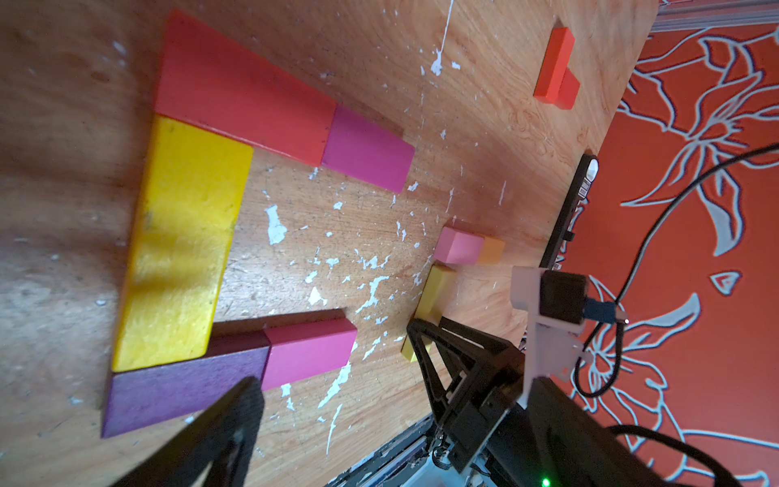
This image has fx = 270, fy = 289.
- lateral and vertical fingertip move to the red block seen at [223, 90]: Left 5.9 cm, up 8.7 cm
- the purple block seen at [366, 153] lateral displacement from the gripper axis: Left 1.4 cm
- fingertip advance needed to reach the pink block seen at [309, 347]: 5.4 cm
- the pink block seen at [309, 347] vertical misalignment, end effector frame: Down 4.1 cm
